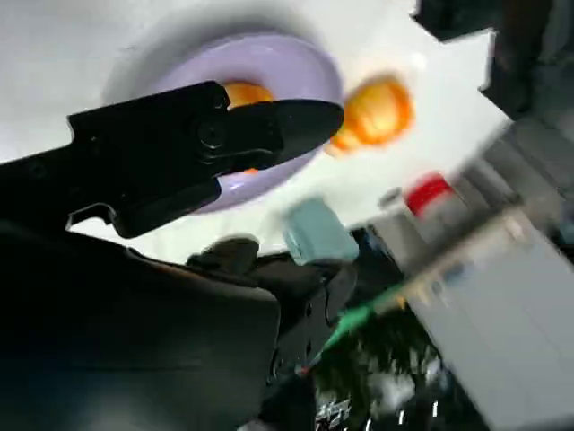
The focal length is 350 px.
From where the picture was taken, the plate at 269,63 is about 26 centimeters away.
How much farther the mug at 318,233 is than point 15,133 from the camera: 27 centimeters.
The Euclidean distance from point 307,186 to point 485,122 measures 35 centimeters.
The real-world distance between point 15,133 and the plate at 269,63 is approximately 17 centimeters.
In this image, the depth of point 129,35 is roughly 20 centimeters.
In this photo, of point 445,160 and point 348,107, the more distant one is point 445,160.
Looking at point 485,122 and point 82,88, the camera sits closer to point 82,88.
